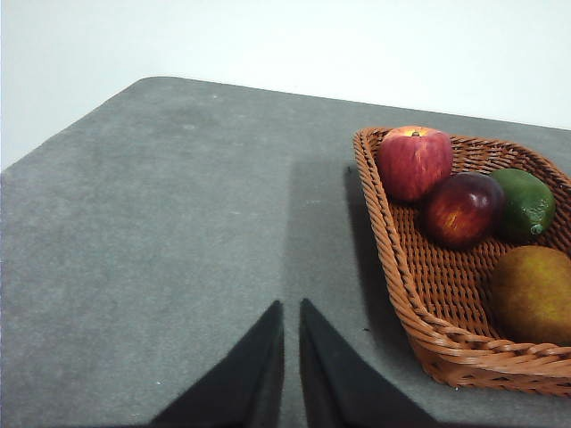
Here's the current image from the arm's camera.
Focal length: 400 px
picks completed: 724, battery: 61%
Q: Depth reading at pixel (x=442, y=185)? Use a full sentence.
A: Relative to the camera, pixel (x=442, y=185) sits at a depth of 338 mm.
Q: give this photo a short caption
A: fruit in a wicker basket on a grey table
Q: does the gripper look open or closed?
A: closed, or very nearly
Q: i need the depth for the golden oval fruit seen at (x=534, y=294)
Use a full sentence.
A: The depth of the golden oval fruit seen at (x=534, y=294) is 246 mm.
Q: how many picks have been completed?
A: 724 picks
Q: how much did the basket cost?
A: can't tell from a photo
